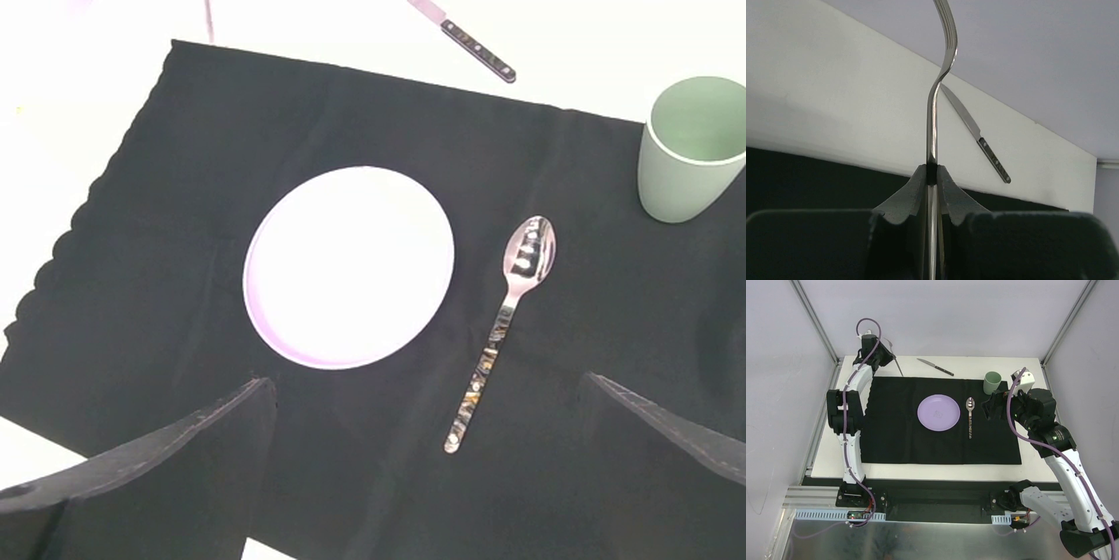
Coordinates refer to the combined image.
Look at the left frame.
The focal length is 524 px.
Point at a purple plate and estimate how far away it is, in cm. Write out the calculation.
Location: (348, 265)
Edge pixels: (270, 346), (427, 189)
Span in pixels = √((427 - 270)² + (346 - 189)²) = 222 px
True span ≈ 19.9 cm
Distance from the camera = focal length × true span / span in pixels = 524 × 19.9 / 222 = 47.0 cm
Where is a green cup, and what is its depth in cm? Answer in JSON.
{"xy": [696, 146], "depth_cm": 41.8}
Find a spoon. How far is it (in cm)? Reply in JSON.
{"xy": [502, 328], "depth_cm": 44.2}
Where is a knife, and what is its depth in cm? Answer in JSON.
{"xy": [469, 47], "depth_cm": 55.1}
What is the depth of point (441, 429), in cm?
42.9
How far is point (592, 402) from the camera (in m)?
0.141
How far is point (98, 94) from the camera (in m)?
0.656
